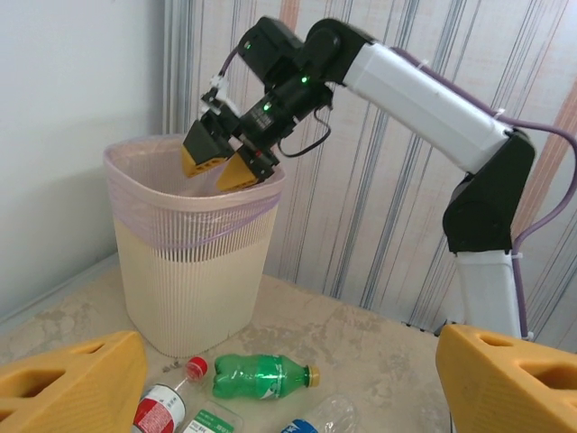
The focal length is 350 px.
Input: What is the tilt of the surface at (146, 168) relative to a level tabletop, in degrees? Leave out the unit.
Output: 85
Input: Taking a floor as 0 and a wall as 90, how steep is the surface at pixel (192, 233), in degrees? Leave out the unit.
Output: 82
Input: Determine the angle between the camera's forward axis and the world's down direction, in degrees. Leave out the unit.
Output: 65
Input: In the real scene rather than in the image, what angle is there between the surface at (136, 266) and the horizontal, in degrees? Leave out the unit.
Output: 85
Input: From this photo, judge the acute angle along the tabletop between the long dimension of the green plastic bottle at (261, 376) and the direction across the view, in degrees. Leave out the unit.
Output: 4
